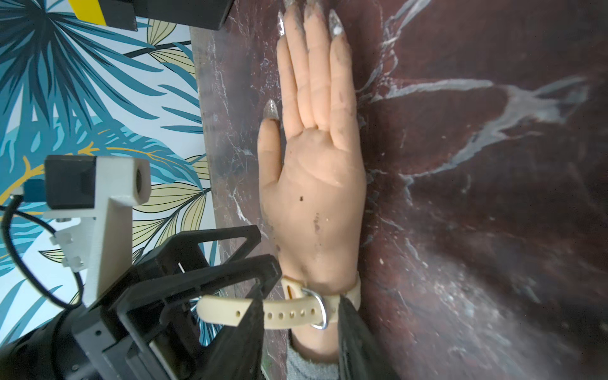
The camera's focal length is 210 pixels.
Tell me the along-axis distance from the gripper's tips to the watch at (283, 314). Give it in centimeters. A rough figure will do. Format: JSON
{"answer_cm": 1}
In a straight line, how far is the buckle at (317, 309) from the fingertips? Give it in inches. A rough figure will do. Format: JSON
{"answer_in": 1}
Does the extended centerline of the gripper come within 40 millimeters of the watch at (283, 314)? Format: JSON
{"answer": true}
